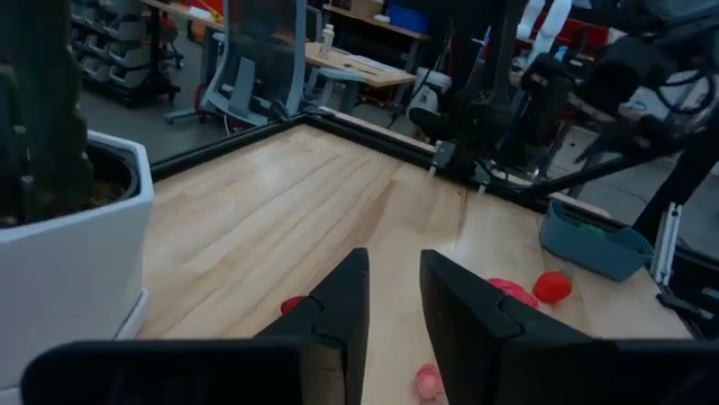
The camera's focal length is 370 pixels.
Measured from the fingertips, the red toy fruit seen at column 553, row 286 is 43.0 cm away.
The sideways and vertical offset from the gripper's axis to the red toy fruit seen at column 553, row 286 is 23.2 cm right and 19.8 cm down.
